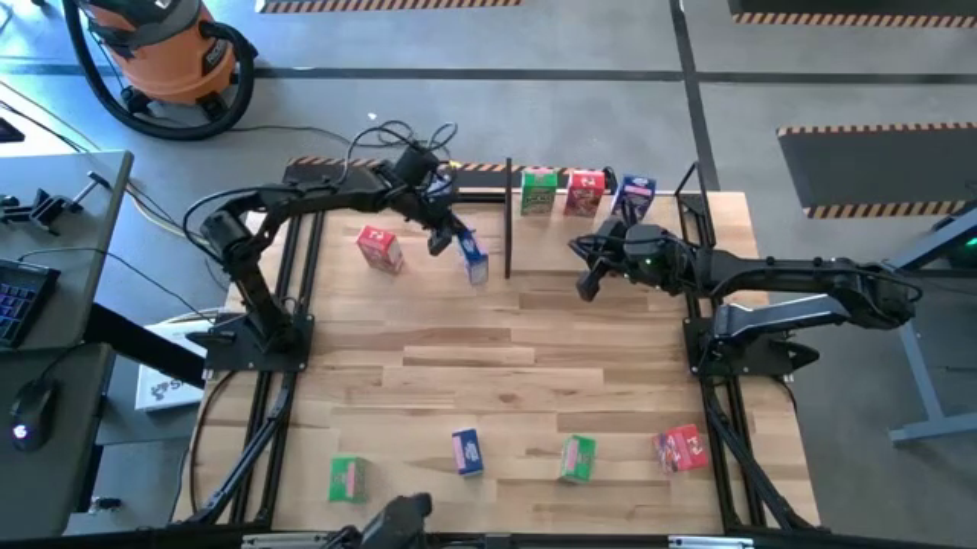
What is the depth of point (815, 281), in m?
0.692
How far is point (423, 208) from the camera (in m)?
0.950
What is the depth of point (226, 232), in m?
0.698
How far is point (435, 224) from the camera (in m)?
0.971
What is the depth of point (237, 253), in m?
0.697
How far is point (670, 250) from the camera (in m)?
0.739
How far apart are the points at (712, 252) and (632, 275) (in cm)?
12.9
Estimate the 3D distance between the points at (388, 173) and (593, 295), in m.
0.431
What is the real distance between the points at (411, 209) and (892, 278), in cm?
78.2
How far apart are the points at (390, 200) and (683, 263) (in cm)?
50.9
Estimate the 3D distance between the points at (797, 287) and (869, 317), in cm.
10.2
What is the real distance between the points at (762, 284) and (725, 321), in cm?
19.0
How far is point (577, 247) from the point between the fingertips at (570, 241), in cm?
3.3
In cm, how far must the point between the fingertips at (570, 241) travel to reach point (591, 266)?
7.9
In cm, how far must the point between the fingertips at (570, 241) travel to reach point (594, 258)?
7.9
